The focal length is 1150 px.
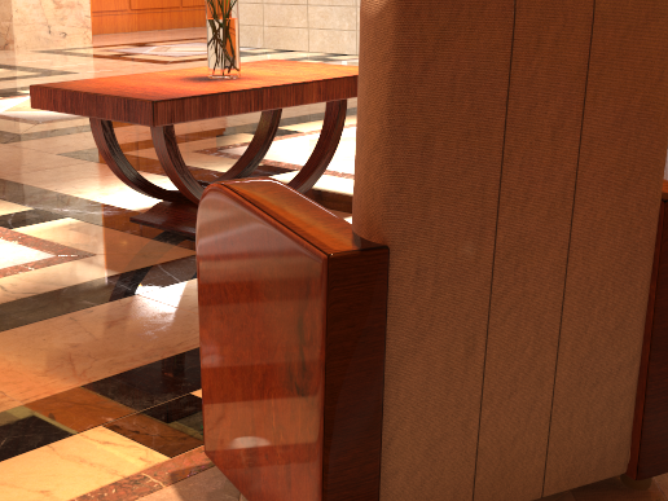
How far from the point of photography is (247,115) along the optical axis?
698 centimetres

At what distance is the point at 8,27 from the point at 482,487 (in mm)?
11030

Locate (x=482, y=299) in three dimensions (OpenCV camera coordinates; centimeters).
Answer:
(23, 8, 179)

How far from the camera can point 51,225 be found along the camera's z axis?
4.30m

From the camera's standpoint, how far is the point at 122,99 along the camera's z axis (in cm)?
369

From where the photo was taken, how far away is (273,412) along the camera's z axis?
1.89m

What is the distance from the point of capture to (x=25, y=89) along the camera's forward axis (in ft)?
27.9

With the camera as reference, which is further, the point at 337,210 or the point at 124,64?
the point at 124,64

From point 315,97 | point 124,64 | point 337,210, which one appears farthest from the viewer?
point 124,64

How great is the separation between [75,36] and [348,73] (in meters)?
8.83

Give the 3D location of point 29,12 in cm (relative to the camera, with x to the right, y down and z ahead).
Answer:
(-319, -250, 1201)

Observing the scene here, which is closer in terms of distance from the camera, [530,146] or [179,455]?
[530,146]

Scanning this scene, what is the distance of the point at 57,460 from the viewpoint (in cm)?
235

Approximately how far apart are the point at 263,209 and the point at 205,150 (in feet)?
13.2

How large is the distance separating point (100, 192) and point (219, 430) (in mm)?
2877

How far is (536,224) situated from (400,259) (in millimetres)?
244

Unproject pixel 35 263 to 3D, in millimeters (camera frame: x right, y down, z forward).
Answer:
(-967, 38, 3792)

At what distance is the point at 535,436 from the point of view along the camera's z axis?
1950 millimetres

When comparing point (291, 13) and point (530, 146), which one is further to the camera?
point (291, 13)

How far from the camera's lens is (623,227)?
6.15 ft

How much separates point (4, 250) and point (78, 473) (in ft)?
6.02

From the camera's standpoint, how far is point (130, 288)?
3495 mm

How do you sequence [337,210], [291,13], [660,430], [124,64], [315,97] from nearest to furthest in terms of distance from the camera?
1. [660,430]
2. [315,97]
3. [337,210]
4. [124,64]
5. [291,13]
